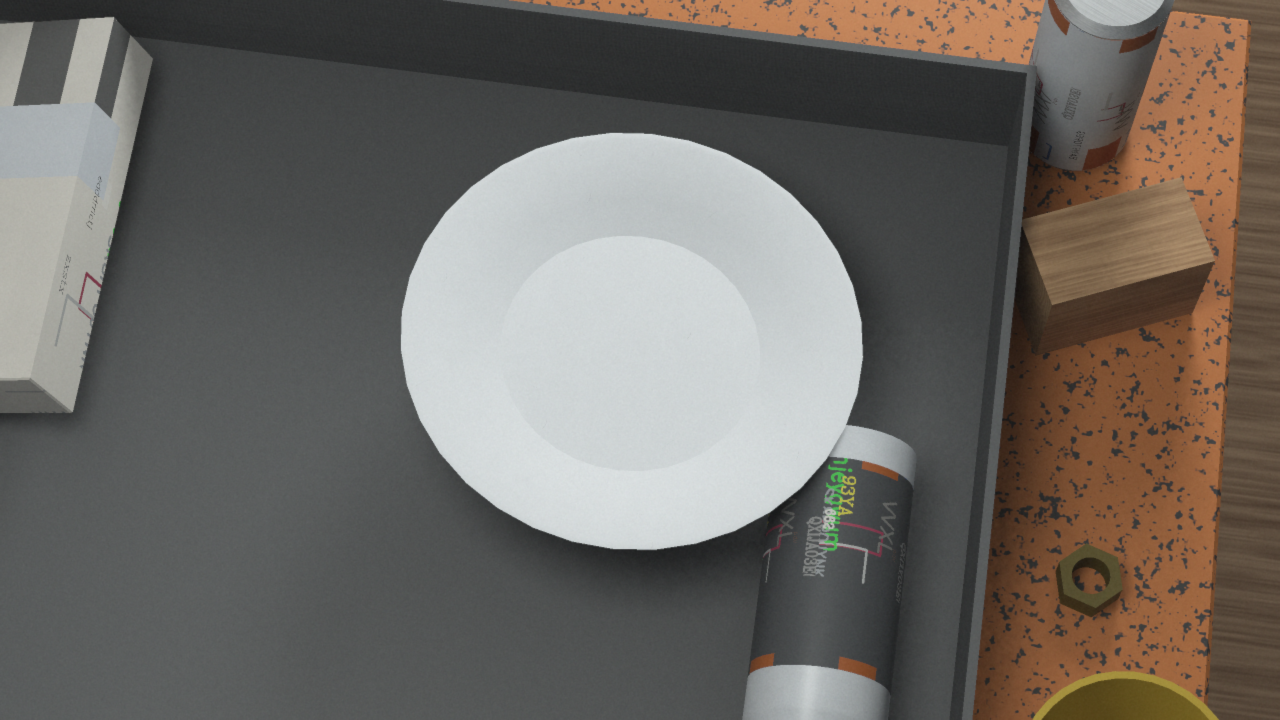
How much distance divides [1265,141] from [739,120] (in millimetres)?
1114

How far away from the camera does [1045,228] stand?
52.56 inches

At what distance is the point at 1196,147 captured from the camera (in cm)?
141.5

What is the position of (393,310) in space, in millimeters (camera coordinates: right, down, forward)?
(-112, -22, 1377)

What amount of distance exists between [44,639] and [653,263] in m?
0.311

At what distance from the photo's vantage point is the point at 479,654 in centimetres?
131.5

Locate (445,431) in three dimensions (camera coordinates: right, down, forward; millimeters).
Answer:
(-82, 30, 1280)

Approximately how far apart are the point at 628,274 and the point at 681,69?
11.1cm

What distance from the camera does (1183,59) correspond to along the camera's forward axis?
1432 millimetres

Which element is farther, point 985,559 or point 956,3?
point 956,3

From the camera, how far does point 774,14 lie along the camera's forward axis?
1.441m

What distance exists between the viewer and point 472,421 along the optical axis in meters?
1.289

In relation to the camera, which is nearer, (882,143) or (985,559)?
(985,559)

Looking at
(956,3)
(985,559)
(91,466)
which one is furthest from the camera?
(956,3)

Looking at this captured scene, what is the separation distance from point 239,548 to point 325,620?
0.051m

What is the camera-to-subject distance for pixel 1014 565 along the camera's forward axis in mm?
1335

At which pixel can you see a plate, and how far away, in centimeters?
(631,341), 132.0 centimeters

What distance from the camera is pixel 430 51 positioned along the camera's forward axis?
1403 millimetres
